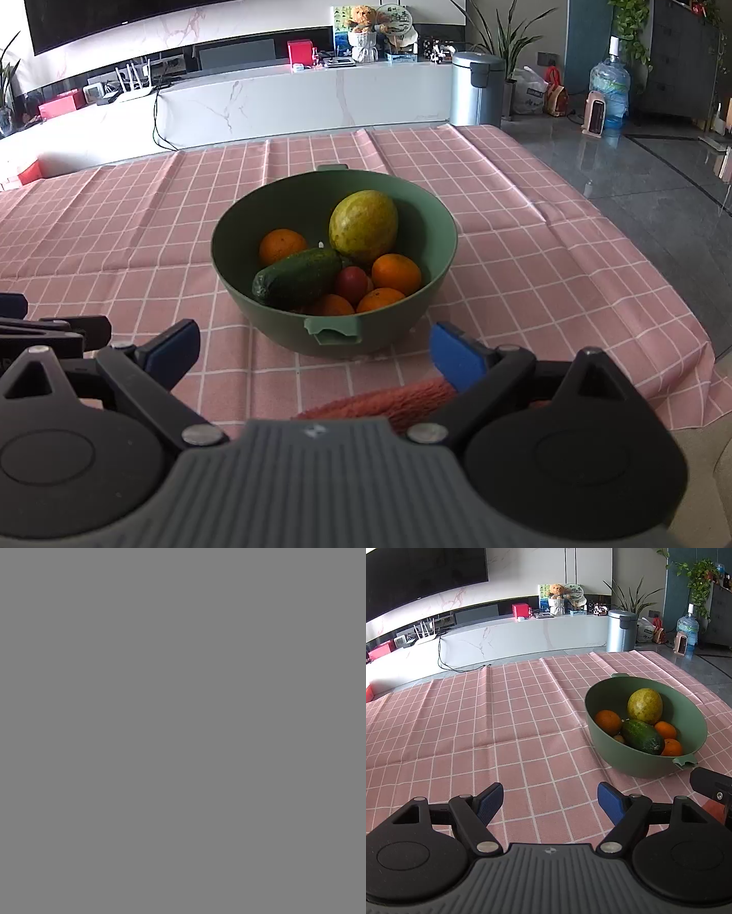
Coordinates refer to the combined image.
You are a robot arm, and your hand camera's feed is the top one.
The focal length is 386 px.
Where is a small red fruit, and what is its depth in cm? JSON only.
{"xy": [350, 284], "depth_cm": 30.6}
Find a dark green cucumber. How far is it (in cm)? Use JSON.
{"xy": [297, 279], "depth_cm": 24.8}
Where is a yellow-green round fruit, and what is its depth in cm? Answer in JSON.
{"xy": [363, 219], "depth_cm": 32.6}
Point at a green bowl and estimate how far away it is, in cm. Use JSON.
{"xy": [440, 246], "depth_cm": 31.2}
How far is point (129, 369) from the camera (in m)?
0.07
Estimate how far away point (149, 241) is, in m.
0.44
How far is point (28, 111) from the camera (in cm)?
176.8
